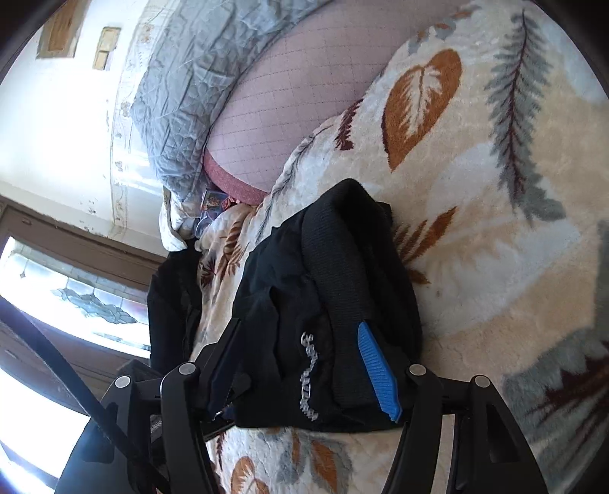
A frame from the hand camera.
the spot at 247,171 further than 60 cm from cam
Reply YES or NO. NO
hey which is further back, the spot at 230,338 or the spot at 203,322 spot at 203,322
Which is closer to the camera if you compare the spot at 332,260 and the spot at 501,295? spot at 501,295
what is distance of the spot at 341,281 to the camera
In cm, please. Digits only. 13.9
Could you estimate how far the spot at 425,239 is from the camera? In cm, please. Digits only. 14.4
